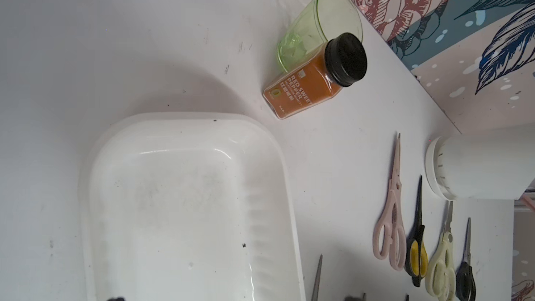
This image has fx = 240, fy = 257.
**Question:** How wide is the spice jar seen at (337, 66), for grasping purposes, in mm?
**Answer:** 42 mm

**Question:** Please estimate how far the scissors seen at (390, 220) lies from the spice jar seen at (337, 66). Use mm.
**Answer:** 281 mm

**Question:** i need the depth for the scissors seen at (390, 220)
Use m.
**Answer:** 0.387 m

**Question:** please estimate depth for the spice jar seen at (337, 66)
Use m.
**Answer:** 0.217 m

